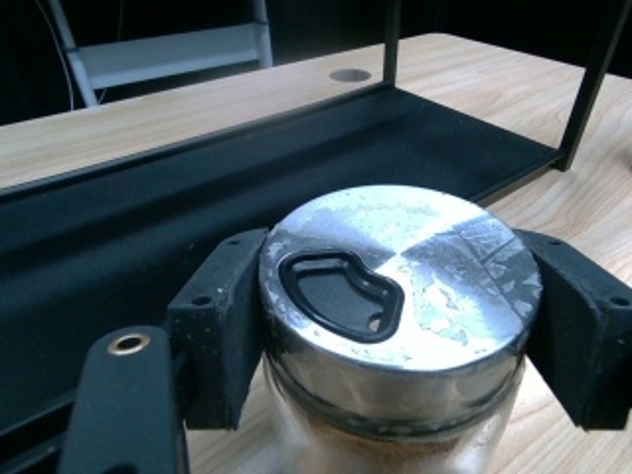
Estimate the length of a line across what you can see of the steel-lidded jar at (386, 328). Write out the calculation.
Actual size ≈ 4.3 cm
Endpoints: (269, 328), (526, 328)
Size in the image = 526 − 269 = 257 px
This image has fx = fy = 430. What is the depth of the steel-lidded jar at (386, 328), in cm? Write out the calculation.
Distance = focal length × actual size / size in the image = 430 × 4.3 / 257 = 7.2 cm
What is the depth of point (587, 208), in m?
0.258
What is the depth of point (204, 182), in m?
0.251
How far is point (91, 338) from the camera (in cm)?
16.0
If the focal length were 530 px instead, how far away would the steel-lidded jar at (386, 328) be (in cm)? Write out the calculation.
Distance = focal length × actual size / size in the image = 530 × 4.3 / 257 = 8.9 cm
